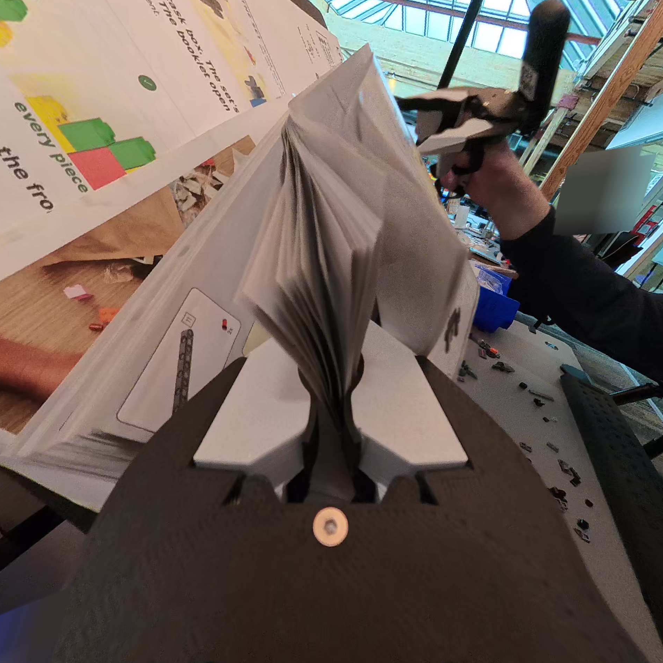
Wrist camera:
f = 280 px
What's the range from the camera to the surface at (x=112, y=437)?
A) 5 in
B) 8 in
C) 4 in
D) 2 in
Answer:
C
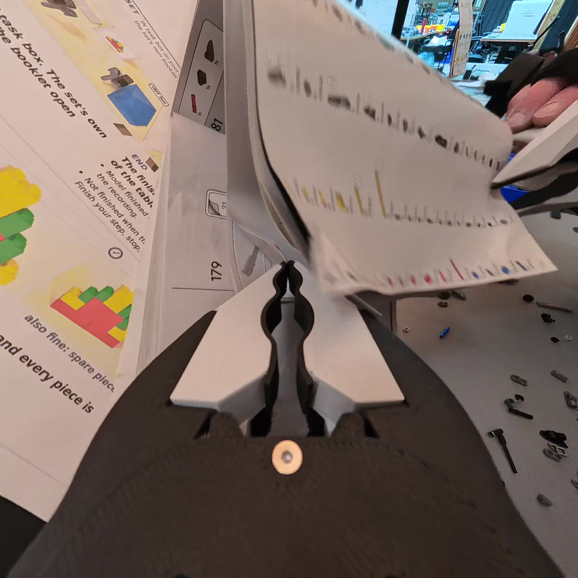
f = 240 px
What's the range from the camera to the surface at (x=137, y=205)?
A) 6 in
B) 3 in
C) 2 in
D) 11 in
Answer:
A
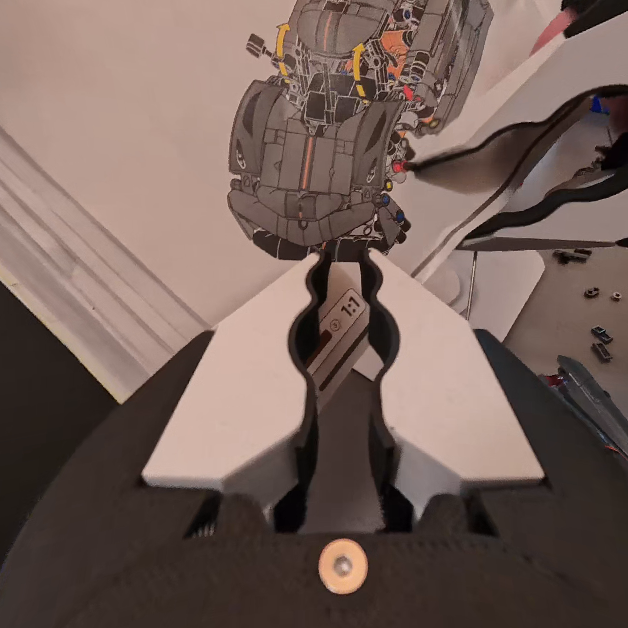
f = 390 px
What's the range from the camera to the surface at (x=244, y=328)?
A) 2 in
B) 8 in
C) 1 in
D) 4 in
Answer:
D
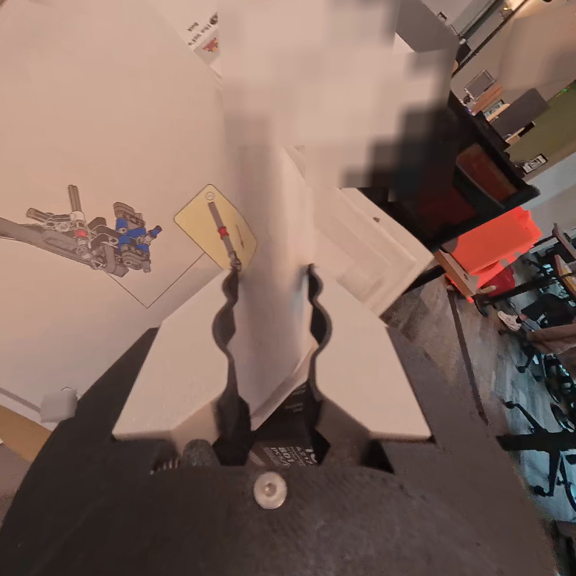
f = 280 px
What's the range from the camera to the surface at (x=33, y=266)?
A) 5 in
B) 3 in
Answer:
A
